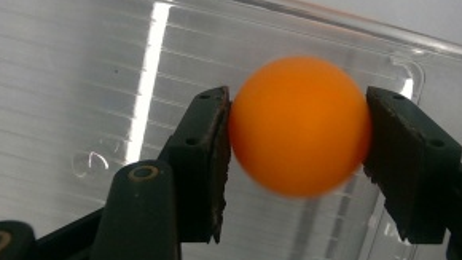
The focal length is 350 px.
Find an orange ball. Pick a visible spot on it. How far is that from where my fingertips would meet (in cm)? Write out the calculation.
Where the fingertips would meet: at (297, 115), depth ≈ 11.4 cm
Orange ball: at (298, 128), depth ≈ 7.6 cm
Forward = object depth - fingertip depth = 7.6 - 11.4 = -3.8 cm
Right of the fingertips ≈ -0.3 cm
Down from the fingertips ≈ 0.0 cm
Distance = √(forward² + right² + down²) = √((-3.8)² + (-0.3)² + 0.0²) = 3.8 cm
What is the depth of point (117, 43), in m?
0.149
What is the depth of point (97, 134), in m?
0.158
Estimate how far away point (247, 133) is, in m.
0.080
